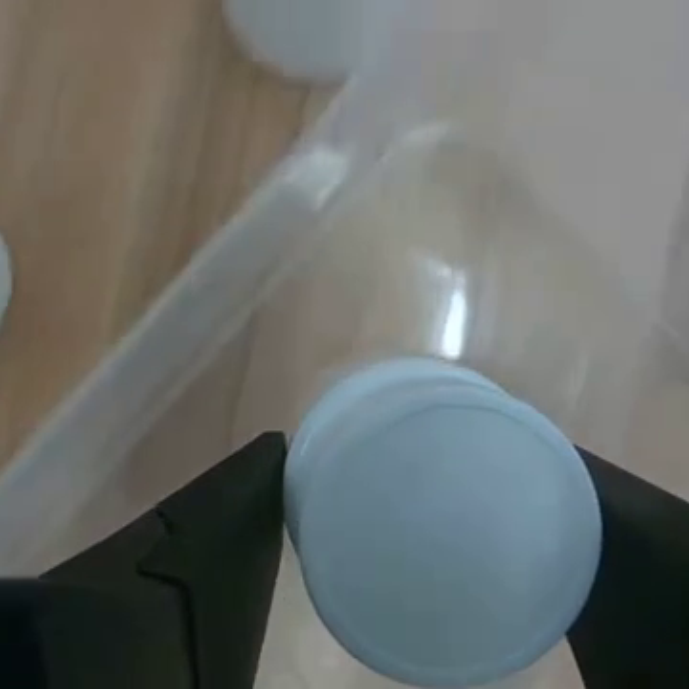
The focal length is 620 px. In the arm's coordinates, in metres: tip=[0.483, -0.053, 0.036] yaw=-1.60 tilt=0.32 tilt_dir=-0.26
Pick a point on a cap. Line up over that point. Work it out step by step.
Cap: at (446, 502)
Spot straight below the gripper: (408, 454)
Offset right in the picture ≈ -0.002 m
Offset up in the picture ≈ 0.003 m
Picture right, in the arm's axes = (cos(yaw), sin(yaw)) = (cos(-1.60), sin(-1.60)) = (-0.029, -1.000)
Picture up, in the arm's axes = (-sin(yaw), cos(yaw)) = (1.000, -0.029)
Move = offset right × picture right + offset up × picture up = -0.002 × (-0.029, -1.000) + 0.003 × (1.000, -0.029) = (0.003, 0.002) m
Goal = tip + move = (0.483, -0.053) + (0.003, 0.002) = (0.486, -0.051) m
Distance to move = √(0.003² + 0.002²) = 0.004 m
Lined up to begin with (within 0.02 m)? 0.004 < 0.02, so yes
